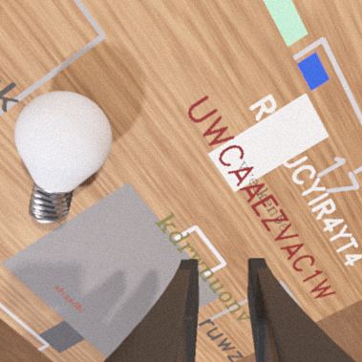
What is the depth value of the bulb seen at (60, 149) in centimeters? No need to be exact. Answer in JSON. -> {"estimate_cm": 22}
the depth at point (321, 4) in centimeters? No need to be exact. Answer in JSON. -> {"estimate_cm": 23}
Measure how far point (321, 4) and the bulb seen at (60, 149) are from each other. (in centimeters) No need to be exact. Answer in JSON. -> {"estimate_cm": 18}
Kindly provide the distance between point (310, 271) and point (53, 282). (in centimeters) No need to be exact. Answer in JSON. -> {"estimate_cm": 22}
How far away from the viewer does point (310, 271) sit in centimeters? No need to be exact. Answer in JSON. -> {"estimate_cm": 32}
